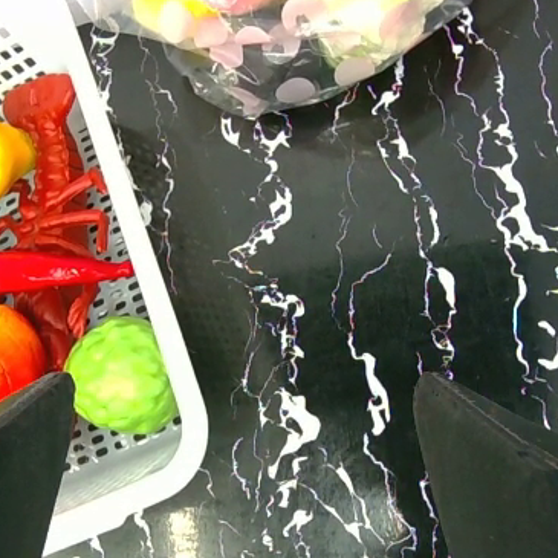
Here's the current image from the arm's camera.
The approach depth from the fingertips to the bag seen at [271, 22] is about 29cm.
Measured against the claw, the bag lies right.
